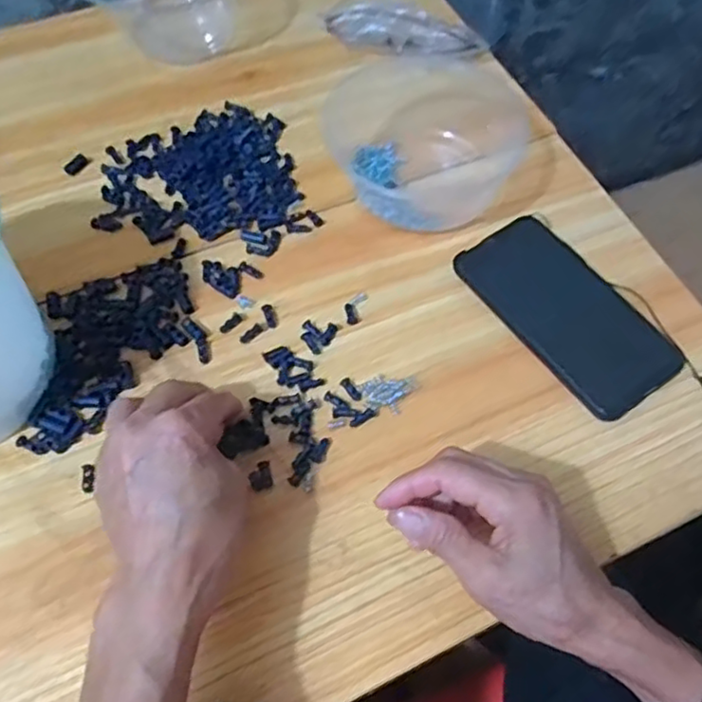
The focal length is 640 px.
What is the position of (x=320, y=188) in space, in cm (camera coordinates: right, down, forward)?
(-1.9, -12.2, 52.4)

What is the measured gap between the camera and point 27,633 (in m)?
0.360

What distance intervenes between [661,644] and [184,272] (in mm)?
388

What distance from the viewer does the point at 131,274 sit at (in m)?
0.486

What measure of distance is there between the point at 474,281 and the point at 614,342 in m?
0.106

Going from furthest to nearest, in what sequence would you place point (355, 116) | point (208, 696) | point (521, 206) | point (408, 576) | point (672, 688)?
point (355, 116) > point (521, 206) > point (408, 576) > point (208, 696) > point (672, 688)

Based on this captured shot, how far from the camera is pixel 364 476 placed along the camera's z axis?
0.385 meters

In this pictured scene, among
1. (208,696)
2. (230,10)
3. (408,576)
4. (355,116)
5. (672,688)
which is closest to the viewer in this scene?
(672,688)

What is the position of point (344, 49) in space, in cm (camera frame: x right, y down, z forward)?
(0.0, -26.6, 62.1)

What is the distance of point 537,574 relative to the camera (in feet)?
0.943

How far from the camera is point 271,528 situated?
0.382m

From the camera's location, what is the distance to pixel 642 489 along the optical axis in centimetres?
36.5

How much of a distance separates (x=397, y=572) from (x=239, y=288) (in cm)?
22.8

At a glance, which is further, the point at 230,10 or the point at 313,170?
the point at 230,10

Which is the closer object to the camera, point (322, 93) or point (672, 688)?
point (672, 688)

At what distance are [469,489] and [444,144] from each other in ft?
1.064

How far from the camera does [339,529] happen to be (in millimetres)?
368

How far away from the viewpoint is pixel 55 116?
1.976 ft

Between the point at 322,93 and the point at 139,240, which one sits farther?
the point at 322,93

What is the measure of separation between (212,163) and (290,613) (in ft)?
1.153

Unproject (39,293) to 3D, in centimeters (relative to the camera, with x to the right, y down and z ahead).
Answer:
(-20.6, -3.5, 48.0)

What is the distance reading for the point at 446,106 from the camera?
53.8 cm
